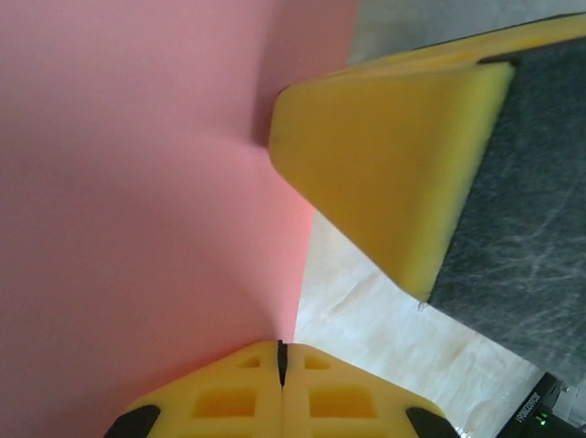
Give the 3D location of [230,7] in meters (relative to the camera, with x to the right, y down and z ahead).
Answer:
(-0.011, -0.037, 0.068)

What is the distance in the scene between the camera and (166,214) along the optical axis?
0.072 meters

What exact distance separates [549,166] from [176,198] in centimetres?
5.8

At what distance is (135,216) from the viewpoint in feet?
0.224

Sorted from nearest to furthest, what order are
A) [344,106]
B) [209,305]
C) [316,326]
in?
1. [344,106]
2. [209,305]
3. [316,326]

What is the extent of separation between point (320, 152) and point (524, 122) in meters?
0.031

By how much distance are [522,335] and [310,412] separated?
0.117ft

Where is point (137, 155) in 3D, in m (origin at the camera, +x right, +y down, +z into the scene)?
(-0.026, -0.011, 0.065)

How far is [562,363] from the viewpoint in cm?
6.4

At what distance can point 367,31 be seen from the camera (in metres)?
0.091

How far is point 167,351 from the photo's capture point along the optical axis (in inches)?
3.21

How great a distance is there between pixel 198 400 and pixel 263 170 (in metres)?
0.046

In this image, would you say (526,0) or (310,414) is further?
(526,0)

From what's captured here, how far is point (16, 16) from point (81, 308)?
4.5 centimetres

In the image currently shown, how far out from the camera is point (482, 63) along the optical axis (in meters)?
0.050

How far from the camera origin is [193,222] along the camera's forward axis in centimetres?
7.6

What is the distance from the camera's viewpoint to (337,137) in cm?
6.5

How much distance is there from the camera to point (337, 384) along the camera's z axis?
0.236ft

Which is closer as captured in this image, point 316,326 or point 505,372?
point 316,326

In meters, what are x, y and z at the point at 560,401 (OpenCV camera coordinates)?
(0.279, 0.191, 0.419)

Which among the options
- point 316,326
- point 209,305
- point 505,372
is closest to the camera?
point 209,305
